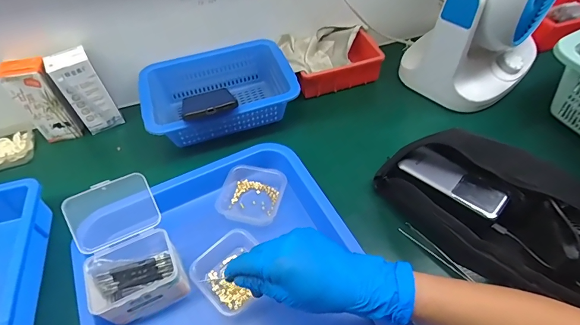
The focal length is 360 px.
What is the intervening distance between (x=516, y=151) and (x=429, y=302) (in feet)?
0.83

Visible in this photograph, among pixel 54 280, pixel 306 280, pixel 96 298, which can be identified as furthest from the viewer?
pixel 54 280

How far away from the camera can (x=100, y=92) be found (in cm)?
54.4

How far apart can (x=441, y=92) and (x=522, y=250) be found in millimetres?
273

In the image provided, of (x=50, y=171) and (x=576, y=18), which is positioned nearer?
(x=50, y=171)

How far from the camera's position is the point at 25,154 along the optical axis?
559mm

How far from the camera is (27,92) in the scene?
50.5cm

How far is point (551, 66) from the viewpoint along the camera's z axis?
0.54 m

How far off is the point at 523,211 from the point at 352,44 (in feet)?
1.32

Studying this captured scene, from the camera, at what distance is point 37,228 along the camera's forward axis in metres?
0.44

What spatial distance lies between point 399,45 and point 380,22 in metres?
0.15

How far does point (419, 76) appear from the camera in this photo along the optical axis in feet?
1.94

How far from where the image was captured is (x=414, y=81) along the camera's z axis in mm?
606

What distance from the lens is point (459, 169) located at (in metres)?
0.46

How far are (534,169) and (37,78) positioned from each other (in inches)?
25.72

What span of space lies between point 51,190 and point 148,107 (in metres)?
0.22

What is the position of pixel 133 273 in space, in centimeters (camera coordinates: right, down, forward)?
(-17.4, 12.3, 39.8)

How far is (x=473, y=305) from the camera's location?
1.028 feet

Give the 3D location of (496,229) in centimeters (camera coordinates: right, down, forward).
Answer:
(24.8, 8.1, 43.0)

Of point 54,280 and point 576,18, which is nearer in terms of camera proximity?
point 54,280

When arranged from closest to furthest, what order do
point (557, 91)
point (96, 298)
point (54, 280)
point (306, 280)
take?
point (306, 280) → point (96, 298) → point (54, 280) → point (557, 91)

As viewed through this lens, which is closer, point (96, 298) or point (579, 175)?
point (96, 298)

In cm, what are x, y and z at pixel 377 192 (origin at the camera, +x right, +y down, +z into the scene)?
(12.1, 4.2, 49.5)
